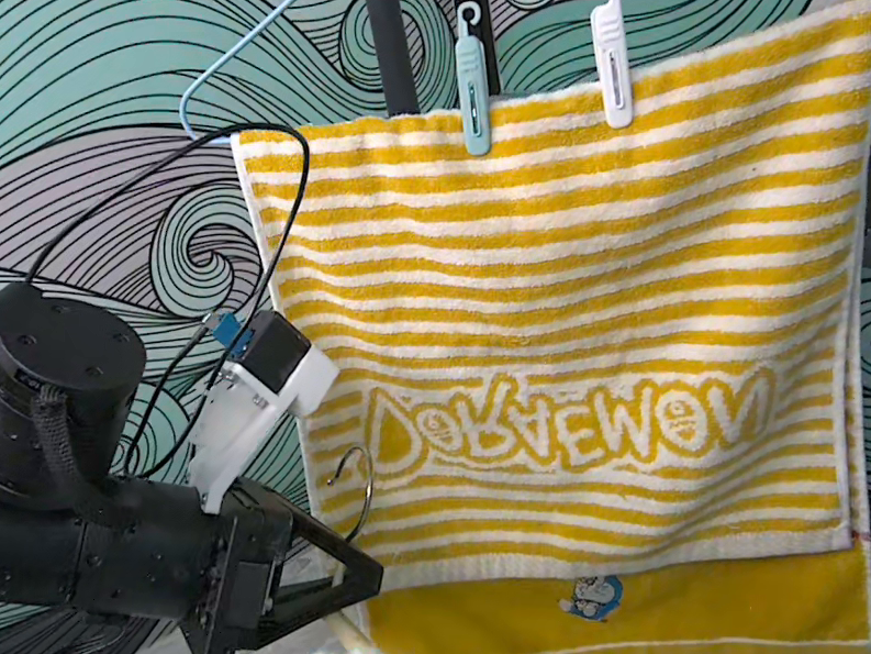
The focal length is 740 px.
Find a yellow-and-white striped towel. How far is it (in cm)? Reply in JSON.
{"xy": [577, 307], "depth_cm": 42.6}
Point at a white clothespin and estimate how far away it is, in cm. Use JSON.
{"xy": [613, 68], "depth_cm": 37.5}
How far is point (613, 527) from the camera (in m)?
0.476
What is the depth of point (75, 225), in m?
0.717
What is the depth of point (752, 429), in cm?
43.6
